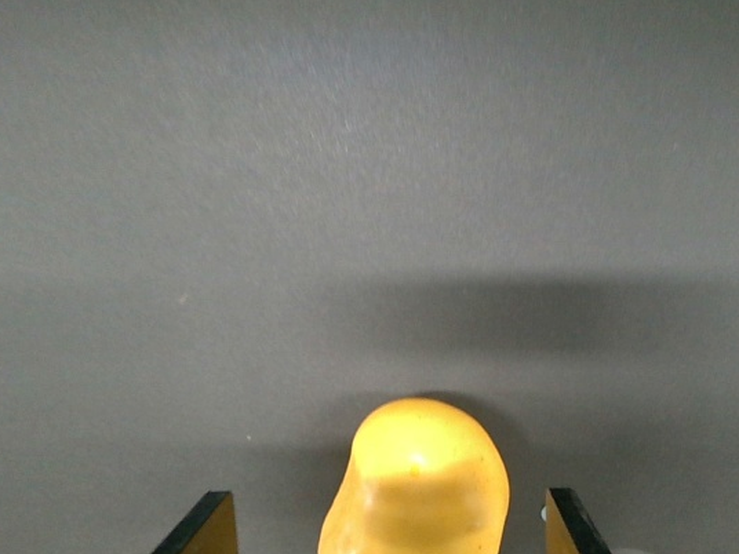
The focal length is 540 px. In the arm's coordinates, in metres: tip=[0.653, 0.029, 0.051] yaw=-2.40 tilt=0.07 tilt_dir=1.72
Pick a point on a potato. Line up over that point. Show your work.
Potato: at (414, 524)
Spot straight below the gripper: (395, 509)
Gap right in the picture ≈ 0.006 m
Gap up in the picture ≈ -0.004 m
Picture right, in the arm's axes = (cos(yaw), sin(yaw)) = (cos(-2.40), sin(-2.40)) = (-0.737, -0.675)
Picture up, in the arm's axes = (-sin(yaw), cos(yaw)) = (0.675, -0.737)
Move = gap right × picture right + gap up × picture up = 0.006 × (-0.737, -0.675) + (-0.004) × (0.675, -0.737) = (-0.007, -0.001) m
Goal = tip + move = (0.653, 0.029) + (-0.007, -0.001) = (0.646, 0.028) m
Distance to move = √((-0.007)² + (-0.001)²) = 0.007 m
Lined up before moving (within 0.02 m)? 0.007 < 0.02, so yes
